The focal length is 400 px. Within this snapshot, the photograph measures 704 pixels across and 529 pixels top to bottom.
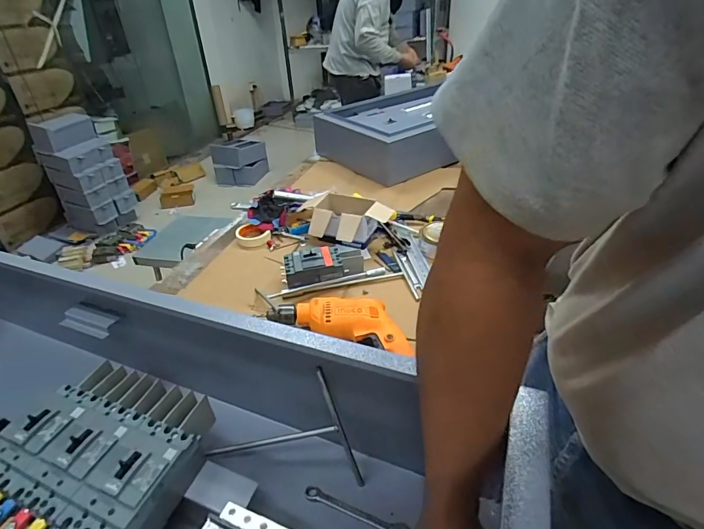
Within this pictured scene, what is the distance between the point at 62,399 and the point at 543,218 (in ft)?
1.902

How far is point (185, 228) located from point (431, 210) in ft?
3.426

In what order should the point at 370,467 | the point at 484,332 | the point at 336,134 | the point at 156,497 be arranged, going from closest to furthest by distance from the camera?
the point at 484,332 → the point at 156,497 → the point at 370,467 → the point at 336,134

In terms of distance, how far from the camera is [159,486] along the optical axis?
1.312 ft

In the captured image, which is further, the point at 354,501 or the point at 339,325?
the point at 339,325

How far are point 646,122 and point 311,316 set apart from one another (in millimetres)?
630

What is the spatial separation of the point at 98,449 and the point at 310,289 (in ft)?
1.709

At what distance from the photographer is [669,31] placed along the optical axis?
0.535 ft

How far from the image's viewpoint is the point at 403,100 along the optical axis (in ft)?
5.638

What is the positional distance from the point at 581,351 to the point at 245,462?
456 mm

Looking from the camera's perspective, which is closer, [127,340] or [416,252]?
[127,340]

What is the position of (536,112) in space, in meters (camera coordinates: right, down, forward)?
(0.090, -0.075, 0.207)

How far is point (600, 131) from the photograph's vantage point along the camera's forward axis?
0.622 ft

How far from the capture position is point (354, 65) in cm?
224.1

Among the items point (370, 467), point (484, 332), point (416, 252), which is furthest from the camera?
point (416, 252)

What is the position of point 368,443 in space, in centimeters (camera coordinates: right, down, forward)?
(2.0, 24.5, 55.3)

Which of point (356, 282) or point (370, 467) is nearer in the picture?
point (370, 467)

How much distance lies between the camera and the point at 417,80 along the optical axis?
2.254 metres

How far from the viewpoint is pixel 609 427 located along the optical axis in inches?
13.37

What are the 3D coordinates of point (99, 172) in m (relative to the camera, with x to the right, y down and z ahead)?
(-1.594, -0.574, 2.400)

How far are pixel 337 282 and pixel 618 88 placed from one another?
0.749 m

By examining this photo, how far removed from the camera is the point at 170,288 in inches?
37.44

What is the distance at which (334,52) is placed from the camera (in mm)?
2176
